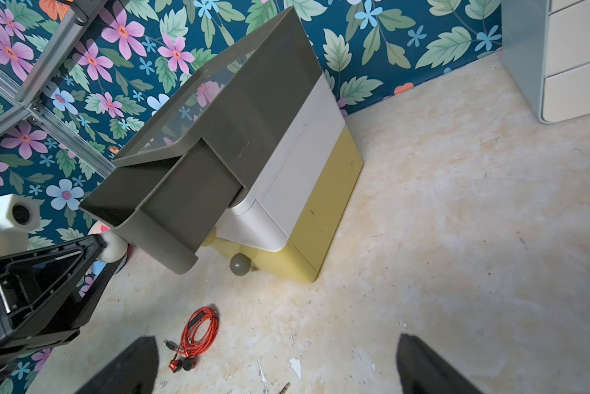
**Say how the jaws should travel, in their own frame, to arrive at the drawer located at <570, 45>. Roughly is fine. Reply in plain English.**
The gripper should go 0.26 m right, 0.11 m up and 0.19 m forward.

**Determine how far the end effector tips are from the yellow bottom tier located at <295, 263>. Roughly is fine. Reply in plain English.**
0.19 m away.

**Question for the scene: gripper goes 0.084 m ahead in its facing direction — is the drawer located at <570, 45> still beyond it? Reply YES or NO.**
YES

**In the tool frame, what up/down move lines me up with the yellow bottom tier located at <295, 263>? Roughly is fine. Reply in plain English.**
Move the gripper 0.09 m down.

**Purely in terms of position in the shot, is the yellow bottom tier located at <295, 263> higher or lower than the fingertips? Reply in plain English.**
The yellow bottom tier located at <295, 263> is higher in the shot.

